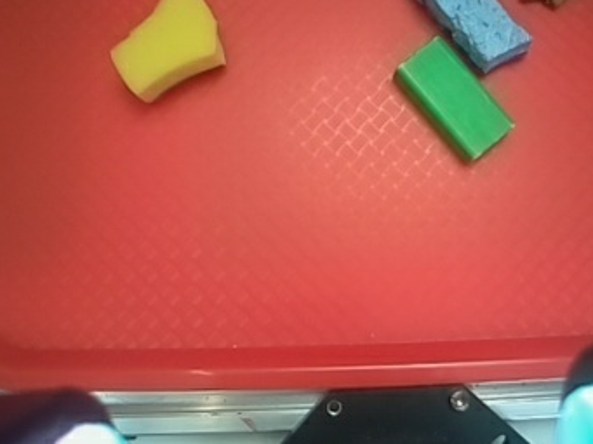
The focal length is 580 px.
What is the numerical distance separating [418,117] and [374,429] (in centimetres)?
15.8

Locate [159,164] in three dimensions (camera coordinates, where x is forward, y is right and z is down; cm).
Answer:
(30.6, -7.2, -3.0)

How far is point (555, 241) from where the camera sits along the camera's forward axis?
291mm

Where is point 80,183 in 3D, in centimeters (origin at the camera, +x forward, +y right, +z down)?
(30.9, -11.3, -2.0)

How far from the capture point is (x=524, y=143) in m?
0.29

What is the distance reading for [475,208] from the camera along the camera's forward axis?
0.29 m

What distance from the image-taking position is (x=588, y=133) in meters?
0.29

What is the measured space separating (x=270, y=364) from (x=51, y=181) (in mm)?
149

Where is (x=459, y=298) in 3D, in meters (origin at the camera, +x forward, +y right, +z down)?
(0.293, 0.084, 0.040)

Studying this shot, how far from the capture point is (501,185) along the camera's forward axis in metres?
0.29

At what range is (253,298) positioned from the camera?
299 mm

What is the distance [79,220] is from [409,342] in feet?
0.60

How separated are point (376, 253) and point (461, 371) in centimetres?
7.2

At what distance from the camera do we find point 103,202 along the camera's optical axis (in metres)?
0.31

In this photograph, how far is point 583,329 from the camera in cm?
28.8

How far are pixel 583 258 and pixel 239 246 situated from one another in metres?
0.18

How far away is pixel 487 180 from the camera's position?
0.968 ft

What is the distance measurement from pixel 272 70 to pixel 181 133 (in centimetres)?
5.8
